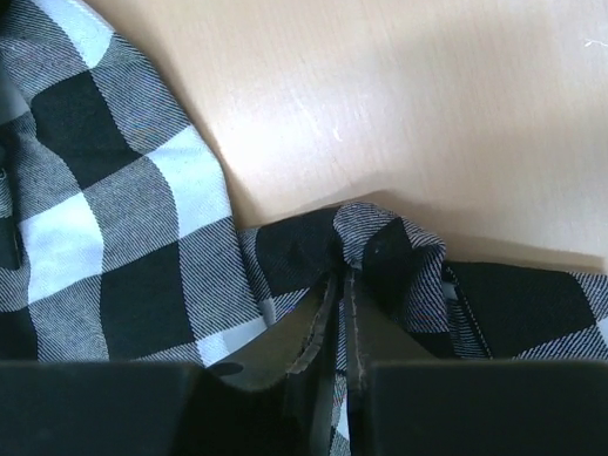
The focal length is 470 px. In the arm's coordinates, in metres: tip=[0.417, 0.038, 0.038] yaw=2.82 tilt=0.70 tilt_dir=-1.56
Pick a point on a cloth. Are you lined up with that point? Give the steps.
Cloth: at (115, 254)
Where the gripper would land if it went straight down: (350, 274)
Error right in the image ≈ -0.092 m
Error up in the image ≈ 0.002 m
Image right, in the arm's axes = (cos(yaw), sin(yaw)) = (cos(2.82), sin(2.82)) = (-0.949, 0.316)
Image up, in the arm's axes = (-sin(yaw), cos(yaw)) = (-0.316, -0.949)
Move = error right · image right + error up · image up = -0.092 · (-0.949, 0.316) + 0.002 · (-0.316, -0.949) = (0.087, -0.031) m
New position = tip + move = (0.417, 0.038) + (0.087, -0.031) = (0.504, 0.007) m
Distance to move = √(0.087² + (-0.031)²) = 0.092 m
Lined up (within 0.02 m)? 0.092 ≥ 0.02, so no
